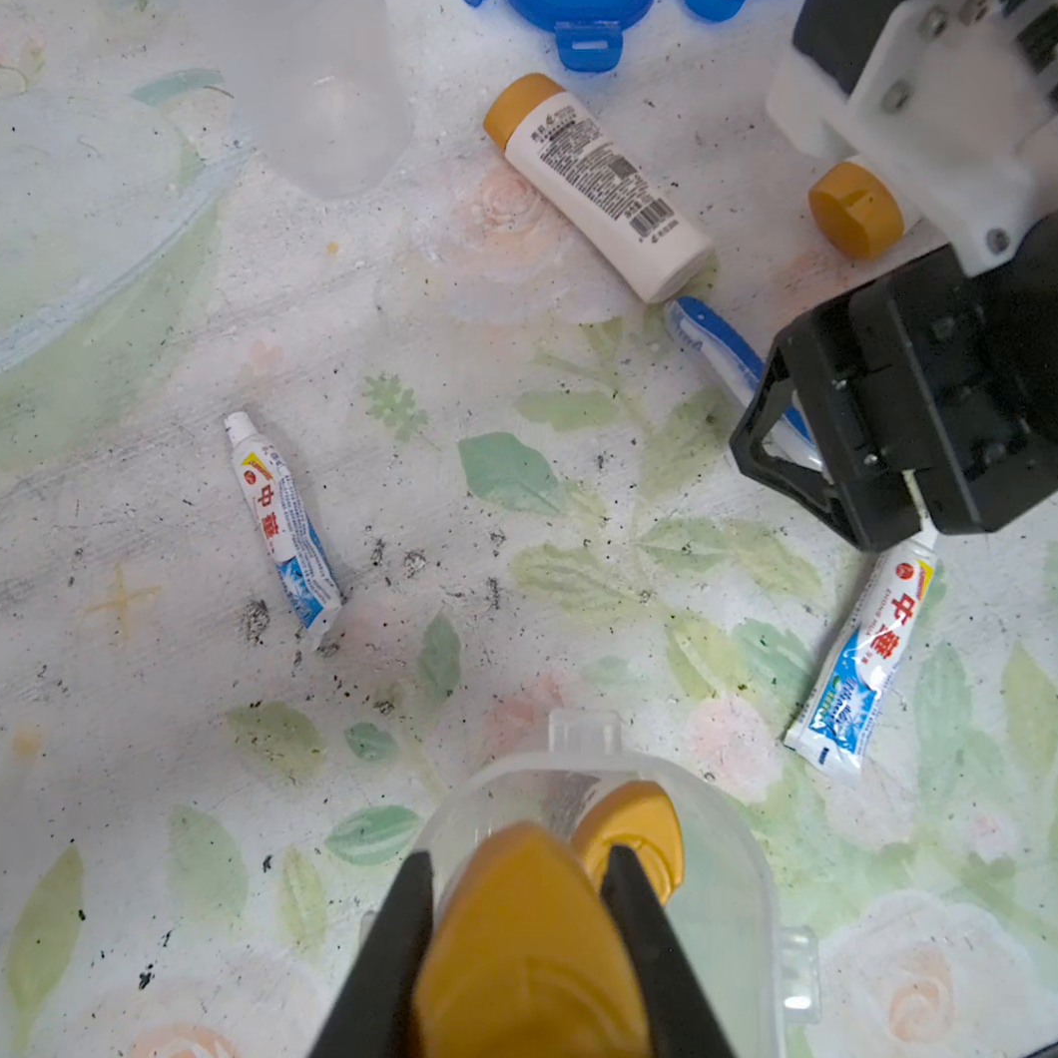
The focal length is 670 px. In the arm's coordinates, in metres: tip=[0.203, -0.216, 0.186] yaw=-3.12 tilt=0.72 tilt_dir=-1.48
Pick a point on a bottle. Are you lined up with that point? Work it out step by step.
Bottle: pixel (526, 978)
Going straight down, the gripper lands at: (526, 892)
Offset right in the image ≈ 0.002 m
Offset up in the image ≈ 0.000 m
Image right, in the arm's axes = (cos(yaw), sin(yaw)) = (cos(-3.12), sin(-3.12)) = (-1.000, -0.022)
Image up, in the arm's axes = (-sin(yaw), cos(yaw)) = (0.022, -1.000)
Move = offset right * image right + offset up * image up = 0.002 * (-1.000, -0.022) + 0.000 * (0.022, -1.000) = (-0.002, 0.000) m
Target = tip + move = (0.203, -0.216) + (-0.002, 0.000) = (0.201, -0.216) m
Length of the move = sqrt((-0.002)^2 + 0.000^2) = 0.002 m
Lined up (within 0.02 m)? 0.002 < 0.02, so yes
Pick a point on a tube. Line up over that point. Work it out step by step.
Tube: pixel (281, 522)
Going straight down, the gripper lands at: (526, 892)
Offset right in the image ≈ -0.108 m
Offset up in the image ≈ 0.089 m
Image right, in the arm's axes = (cos(yaw), sin(yaw)) = (cos(-3.12), sin(-3.12)) = (-1.000, -0.022)
Image up, in the arm's axes = (-sin(yaw), cos(yaw)) = (0.022, -1.000)
Move = offset right * image right + offset up * image up = -0.108 * (-1.000, -0.022) + 0.089 * (0.022, -1.000) = (0.110, -0.087) m
Target = tip + move = (0.203, -0.216) + (0.110, -0.087) = (0.313, -0.303) m
Length of the move = sqrt(0.110^2 + (-0.087)^2) = 0.140 m
Lined up before moving (within 0.02 m)? 0.140 >= 0.02, so no
